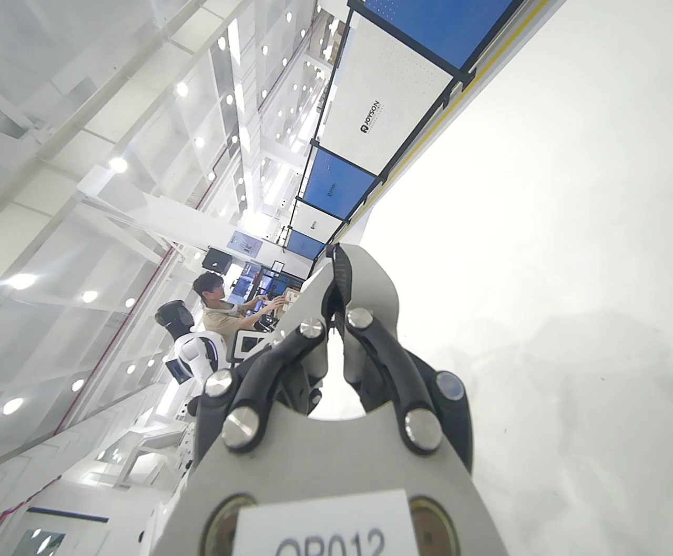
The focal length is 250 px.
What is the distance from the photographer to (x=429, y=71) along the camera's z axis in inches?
78.52

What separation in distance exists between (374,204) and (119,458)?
7.42m

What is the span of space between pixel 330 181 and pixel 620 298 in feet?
12.18

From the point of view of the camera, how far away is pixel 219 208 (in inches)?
237.86

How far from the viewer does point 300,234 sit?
16.098ft

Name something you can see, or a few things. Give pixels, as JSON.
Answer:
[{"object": "tie", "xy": [331, 251]}]

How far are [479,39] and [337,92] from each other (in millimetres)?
1239

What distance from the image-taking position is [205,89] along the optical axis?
4621 mm

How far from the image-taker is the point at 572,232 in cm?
16.3

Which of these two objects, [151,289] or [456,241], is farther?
[151,289]

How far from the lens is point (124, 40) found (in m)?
3.60

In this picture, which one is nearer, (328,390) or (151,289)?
(328,390)

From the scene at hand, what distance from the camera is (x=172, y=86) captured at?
4.04 meters

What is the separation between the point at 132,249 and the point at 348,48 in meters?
5.48

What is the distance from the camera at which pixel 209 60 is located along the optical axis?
4.45 m

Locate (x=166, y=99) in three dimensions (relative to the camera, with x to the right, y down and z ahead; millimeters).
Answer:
(-3145, -2971, 4213)

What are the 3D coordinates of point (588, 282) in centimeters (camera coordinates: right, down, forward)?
(14.9, 1.1, 14.3)

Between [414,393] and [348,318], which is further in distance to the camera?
[348,318]
